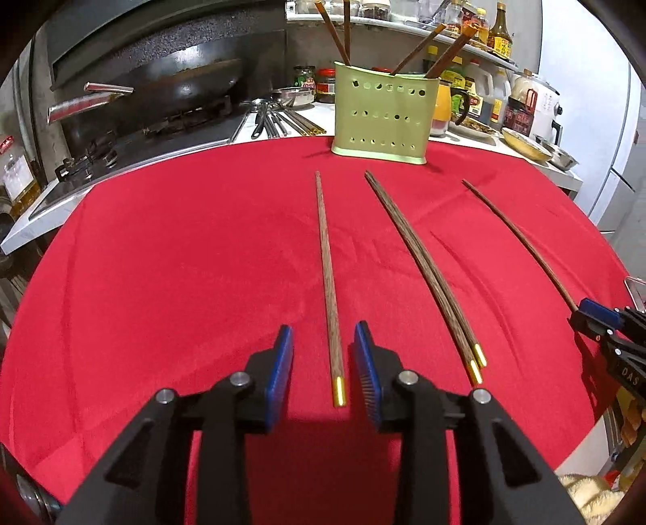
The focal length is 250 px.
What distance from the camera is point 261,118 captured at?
48.8cm

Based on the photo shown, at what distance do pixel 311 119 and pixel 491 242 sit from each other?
1.525 feet

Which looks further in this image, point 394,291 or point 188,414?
point 394,291

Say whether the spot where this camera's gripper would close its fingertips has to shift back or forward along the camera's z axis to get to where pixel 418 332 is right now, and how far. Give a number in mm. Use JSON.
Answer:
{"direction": "forward", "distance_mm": 19}

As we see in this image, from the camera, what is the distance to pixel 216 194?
0.843 ft

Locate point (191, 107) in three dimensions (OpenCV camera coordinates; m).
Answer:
(-0.296, -0.372, 0.415)

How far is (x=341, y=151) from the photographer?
0.323 metres

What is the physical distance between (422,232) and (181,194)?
0.904 feet

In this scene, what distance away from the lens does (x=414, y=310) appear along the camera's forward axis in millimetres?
161

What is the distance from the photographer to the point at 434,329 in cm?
15.1

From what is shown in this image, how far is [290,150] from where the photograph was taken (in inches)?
13.16

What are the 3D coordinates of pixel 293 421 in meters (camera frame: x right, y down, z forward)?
(-0.015, 0.079, 0.114)

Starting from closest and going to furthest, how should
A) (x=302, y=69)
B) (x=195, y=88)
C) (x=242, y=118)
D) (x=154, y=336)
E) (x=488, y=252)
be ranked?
(x=154, y=336) < (x=488, y=252) < (x=195, y=88) < (x=242, y=118) < (x=302, y=69)

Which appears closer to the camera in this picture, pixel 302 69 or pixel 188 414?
pixel 188 414

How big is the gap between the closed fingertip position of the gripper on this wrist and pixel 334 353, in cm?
1.7

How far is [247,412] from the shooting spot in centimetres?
6.4

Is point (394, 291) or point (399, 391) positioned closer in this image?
point (399, 391)

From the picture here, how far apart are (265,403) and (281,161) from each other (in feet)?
1.005

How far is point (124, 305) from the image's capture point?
0.156m

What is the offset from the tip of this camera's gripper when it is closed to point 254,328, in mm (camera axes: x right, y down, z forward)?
(-43, 1, 21)

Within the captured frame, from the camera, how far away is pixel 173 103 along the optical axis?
0.367 meters

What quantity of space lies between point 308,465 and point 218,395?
0.071 m

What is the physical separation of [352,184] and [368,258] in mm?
116

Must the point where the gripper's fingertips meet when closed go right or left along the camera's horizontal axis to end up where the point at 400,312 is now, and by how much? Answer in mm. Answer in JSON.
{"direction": "right", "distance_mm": 53}

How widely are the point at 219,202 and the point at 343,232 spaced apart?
140 millimetres

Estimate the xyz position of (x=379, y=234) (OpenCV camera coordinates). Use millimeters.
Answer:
(50, -33, 212)

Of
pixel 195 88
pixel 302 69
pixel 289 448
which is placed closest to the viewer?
pixel 289 448
